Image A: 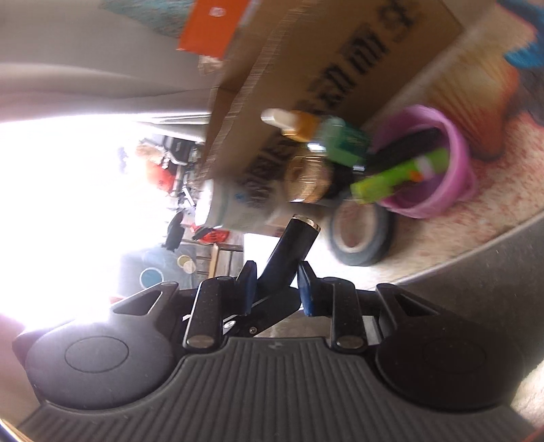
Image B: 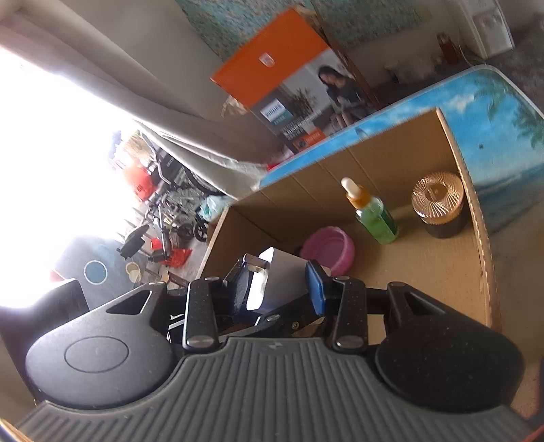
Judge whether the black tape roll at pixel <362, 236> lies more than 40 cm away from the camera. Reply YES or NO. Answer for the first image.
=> NO
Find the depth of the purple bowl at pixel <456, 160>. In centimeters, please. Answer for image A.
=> 12.7 cm
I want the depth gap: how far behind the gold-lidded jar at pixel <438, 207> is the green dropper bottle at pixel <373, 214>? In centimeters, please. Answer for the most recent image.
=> 4.3 cm
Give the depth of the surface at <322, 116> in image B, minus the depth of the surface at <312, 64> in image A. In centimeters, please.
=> 84.6 cm
